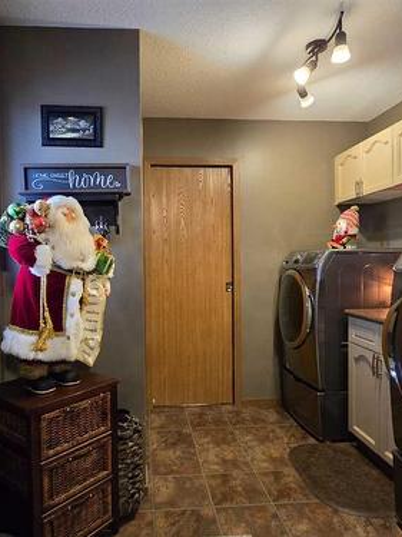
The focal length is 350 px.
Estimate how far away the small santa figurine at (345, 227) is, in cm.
250.6
